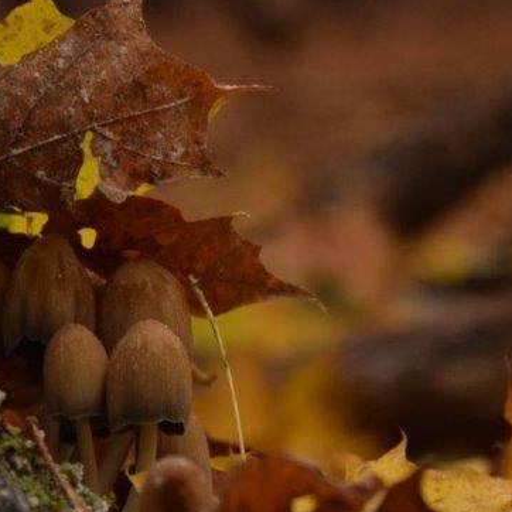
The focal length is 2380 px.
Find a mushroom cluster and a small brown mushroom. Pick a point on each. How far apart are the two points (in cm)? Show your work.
Mushroom cluster: at (89, 354), depth ≈ 54.7 cm
Small brown mushroom: at (77, 388), depth ≈ 54.5 cm
Difference across the image ≈ 0.8 cm
Depth difference = 54.7 − 54.5 = 0.2 cm
Straight-line distance = √(difference across the image² + depth difference²) = √(0.8² + 0.2²) = 0.8 cm
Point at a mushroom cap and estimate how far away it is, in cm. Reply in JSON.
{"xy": [45, 294], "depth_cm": 55.6}
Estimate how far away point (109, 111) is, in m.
0.567
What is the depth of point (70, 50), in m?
0.563
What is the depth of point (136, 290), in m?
0.563
